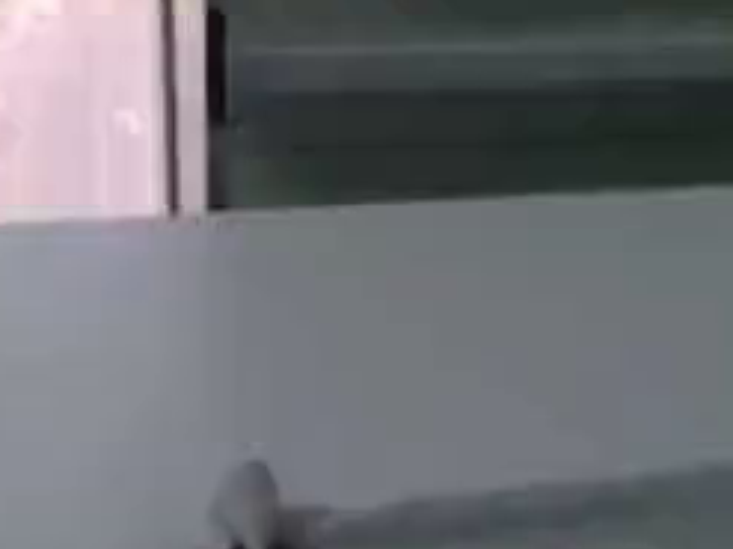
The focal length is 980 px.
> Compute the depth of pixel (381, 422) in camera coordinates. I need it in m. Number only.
0.278
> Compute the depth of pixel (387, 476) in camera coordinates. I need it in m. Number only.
0.256
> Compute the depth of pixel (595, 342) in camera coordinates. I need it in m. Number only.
0.329
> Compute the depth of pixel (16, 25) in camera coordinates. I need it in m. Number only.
1.414
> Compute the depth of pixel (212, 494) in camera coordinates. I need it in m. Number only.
0.242
